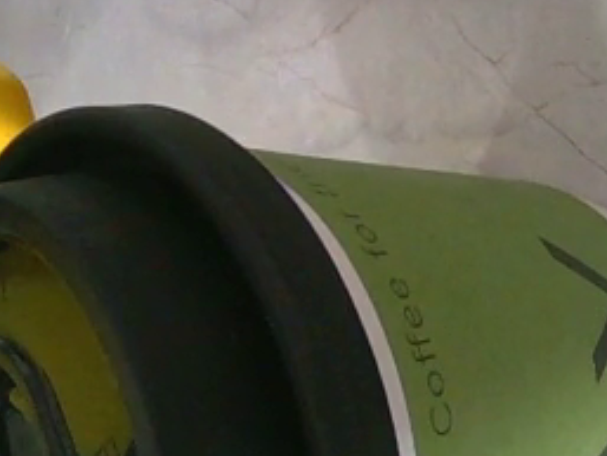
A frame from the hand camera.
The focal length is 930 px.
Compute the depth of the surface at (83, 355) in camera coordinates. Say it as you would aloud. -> ninety-seven millimetres
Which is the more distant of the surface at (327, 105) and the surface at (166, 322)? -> the surface at (327, 105)
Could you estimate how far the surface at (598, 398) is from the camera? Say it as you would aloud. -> one hundred thirty-four millimetres
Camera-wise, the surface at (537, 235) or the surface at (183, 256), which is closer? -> the surface at (183, 256)
